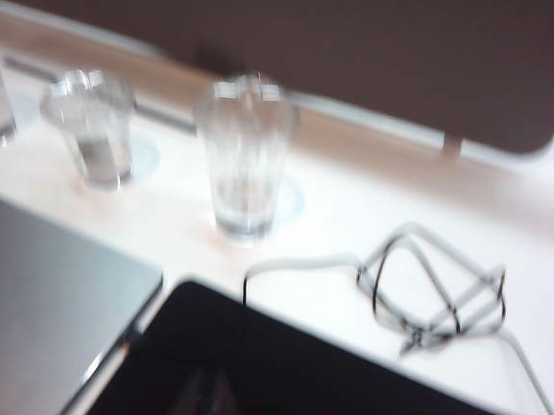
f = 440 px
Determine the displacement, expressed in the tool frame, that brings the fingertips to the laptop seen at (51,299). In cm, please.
18.0 centimeters to the left, 18.9 centimeters down, 23.8 centimeters forward

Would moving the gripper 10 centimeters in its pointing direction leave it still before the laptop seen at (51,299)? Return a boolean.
true

